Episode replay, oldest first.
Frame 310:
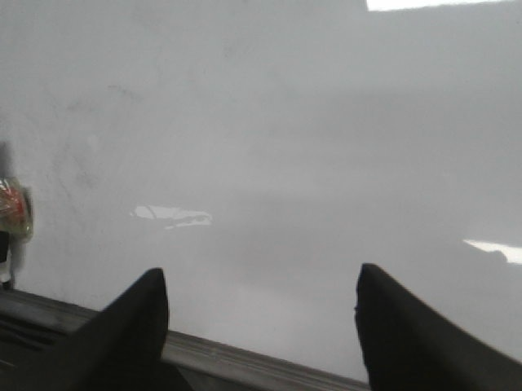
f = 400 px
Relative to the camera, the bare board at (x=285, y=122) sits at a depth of 22.8 cm.
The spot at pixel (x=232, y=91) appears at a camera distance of 23.9 cm.
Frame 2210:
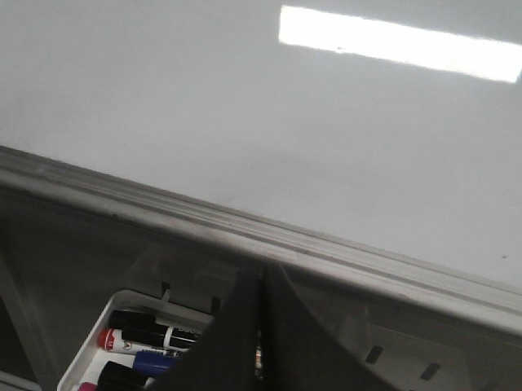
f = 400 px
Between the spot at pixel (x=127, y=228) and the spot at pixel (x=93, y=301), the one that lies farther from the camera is the spot at pixel (x=93, y=301).
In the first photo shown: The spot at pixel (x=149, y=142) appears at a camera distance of 26.2 cm.
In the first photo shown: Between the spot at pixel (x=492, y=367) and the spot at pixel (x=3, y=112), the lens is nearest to the spot at pixel (x=492, y=367).
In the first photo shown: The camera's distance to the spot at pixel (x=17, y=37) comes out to 30.8 cm.
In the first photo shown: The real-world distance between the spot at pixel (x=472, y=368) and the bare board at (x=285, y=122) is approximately 17.6 cm.
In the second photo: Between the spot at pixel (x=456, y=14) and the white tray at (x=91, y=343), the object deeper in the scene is the white tray at (x=91, y=343).
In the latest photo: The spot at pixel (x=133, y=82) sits 21.0 cm from the camera.
